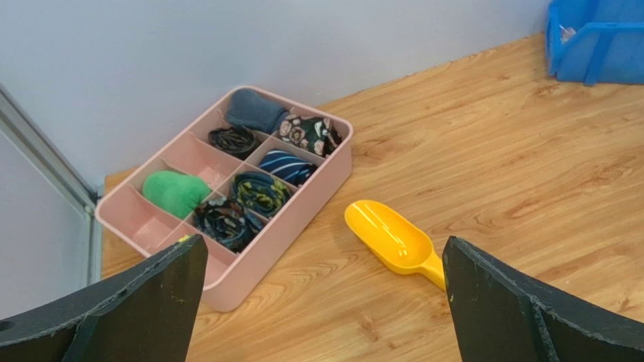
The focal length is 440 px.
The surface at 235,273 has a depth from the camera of 19.7 in.
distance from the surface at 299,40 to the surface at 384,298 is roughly 16.3 in
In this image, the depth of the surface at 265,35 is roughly 26.5 in.
